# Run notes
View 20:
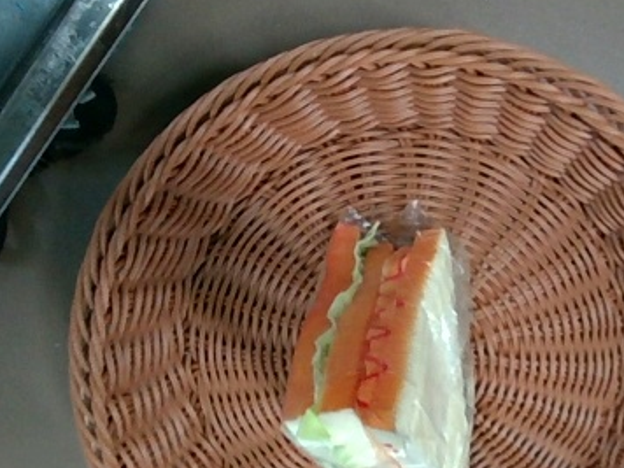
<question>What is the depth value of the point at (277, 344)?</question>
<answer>Around 33.2 cm.</answer>
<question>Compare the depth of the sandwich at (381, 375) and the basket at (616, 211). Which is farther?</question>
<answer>Farther: the basket</answer>
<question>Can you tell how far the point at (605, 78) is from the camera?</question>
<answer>31.5 cm from the camera.</answer>
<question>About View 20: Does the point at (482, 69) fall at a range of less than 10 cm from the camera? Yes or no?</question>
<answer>no</answer>
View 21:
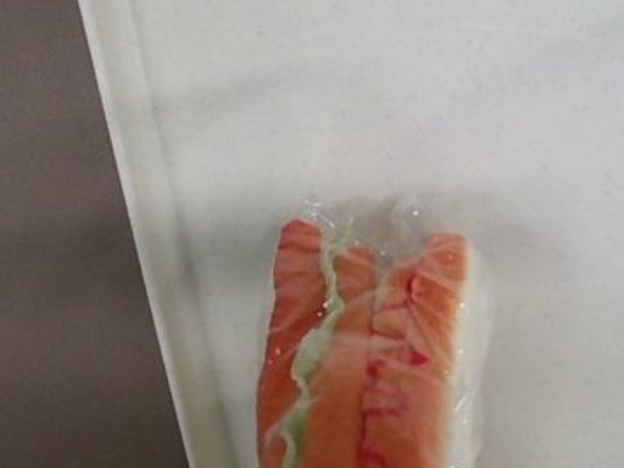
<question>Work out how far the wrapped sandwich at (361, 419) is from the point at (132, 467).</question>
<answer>Looks like 15.8 cm.</answer>
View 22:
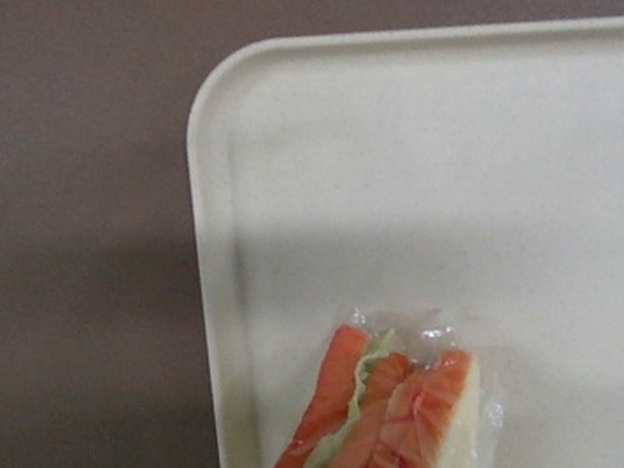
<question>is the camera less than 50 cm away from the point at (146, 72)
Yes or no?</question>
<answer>yes</answer>
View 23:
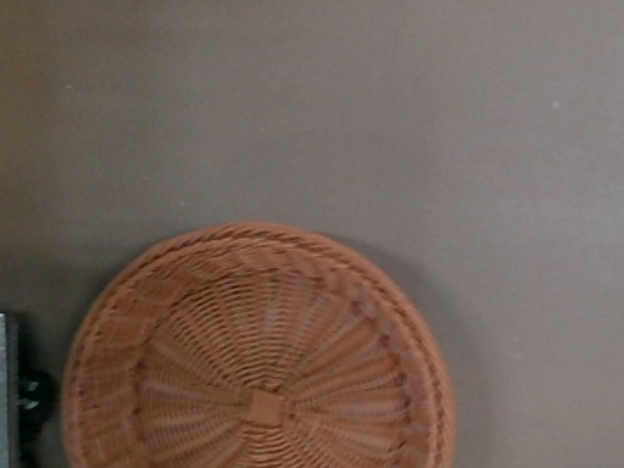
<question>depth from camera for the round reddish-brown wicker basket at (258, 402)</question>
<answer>54.0 cm from the camera.</answer>
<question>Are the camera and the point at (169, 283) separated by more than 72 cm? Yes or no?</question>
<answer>no</answer>
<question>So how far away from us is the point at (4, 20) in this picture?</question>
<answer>The depth is 58.7 cm.</answer>
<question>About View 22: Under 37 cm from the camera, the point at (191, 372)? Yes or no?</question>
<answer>yes</answer>
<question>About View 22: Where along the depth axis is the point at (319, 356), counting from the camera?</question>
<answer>It's roughly 24.9 cm from the lens.</answer>
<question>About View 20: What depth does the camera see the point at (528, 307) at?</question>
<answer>The point at (528, 307) sits about 31.2 cm away.</answer>
